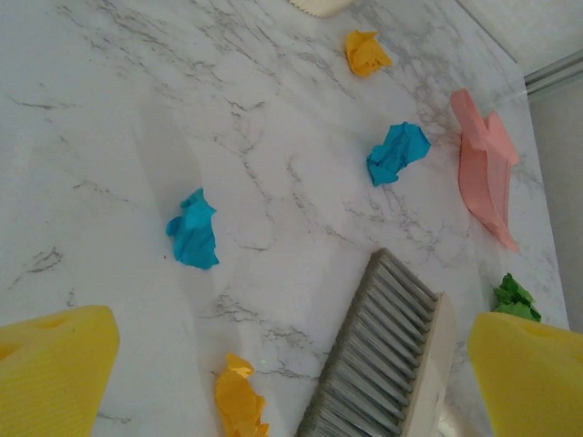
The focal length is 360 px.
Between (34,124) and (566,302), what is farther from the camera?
(566,302)

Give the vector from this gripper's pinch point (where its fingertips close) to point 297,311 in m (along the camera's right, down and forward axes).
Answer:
(0.004, 0.030, 0.129)

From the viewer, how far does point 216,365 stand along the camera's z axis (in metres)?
0.19

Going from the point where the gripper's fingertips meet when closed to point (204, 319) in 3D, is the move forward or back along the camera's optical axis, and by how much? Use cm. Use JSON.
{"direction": "forward", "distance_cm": 9.2}

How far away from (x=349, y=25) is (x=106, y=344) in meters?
0.33

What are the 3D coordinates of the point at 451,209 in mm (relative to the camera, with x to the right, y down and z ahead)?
(168, -8, 371)

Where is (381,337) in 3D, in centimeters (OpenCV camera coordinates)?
(6.3, 8.4, 24.7)

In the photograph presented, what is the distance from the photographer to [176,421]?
16.8 centimetres

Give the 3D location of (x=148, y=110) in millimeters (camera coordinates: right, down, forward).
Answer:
(-77, -58, 193)

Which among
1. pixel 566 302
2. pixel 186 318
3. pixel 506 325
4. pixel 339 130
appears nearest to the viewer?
pixel 506 325

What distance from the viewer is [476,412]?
1.058 ft

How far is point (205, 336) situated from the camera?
186mm

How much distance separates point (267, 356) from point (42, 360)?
150mm

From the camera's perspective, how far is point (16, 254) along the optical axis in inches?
5.71

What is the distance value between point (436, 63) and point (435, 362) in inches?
13.40

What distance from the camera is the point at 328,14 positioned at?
30.1 centimetres

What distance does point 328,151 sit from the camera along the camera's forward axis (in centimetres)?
27.4

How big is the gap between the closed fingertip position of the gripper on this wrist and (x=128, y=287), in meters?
0.11

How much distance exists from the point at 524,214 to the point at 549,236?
0.09 meters

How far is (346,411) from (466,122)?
289mm

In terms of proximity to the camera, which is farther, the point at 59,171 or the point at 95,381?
the point at 59,171

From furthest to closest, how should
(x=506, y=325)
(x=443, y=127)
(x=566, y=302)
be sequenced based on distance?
(x=566, y=302) → (x=443, y=127) → (x=506, y=325)

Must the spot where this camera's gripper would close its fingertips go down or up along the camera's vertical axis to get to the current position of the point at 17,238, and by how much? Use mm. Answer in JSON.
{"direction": "up", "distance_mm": 21}

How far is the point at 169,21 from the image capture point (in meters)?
0.21

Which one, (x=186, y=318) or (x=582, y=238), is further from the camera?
(x=582, y=238)

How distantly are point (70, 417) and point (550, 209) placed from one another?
74.6 cm

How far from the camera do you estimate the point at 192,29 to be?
0.22m
